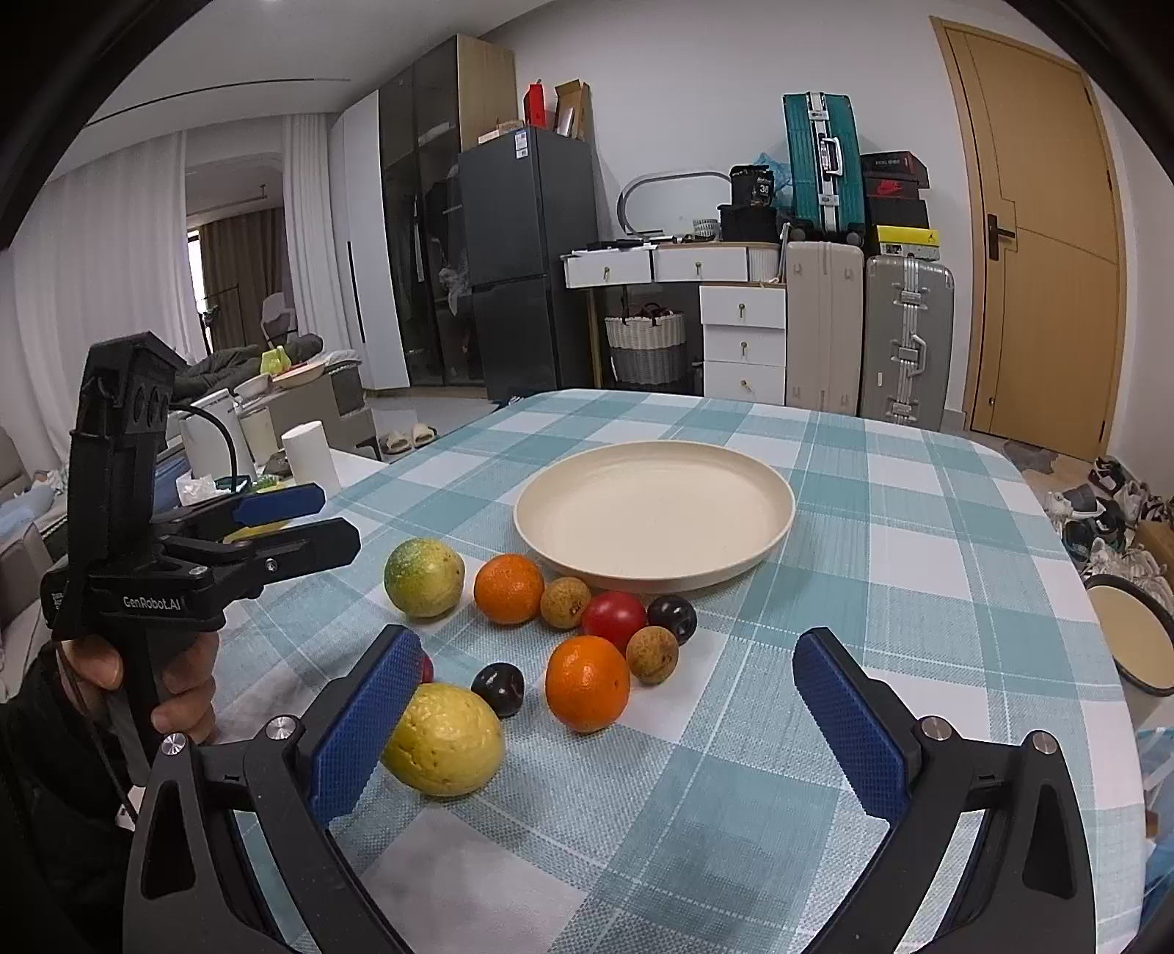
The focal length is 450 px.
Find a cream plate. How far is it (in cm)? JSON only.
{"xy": [646, 514], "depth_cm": 37.2}
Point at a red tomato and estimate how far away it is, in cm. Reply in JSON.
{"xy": [613, 614], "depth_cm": 23.5}
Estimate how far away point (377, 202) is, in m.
2.381
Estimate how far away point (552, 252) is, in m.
1.981
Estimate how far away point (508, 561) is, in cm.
26.8
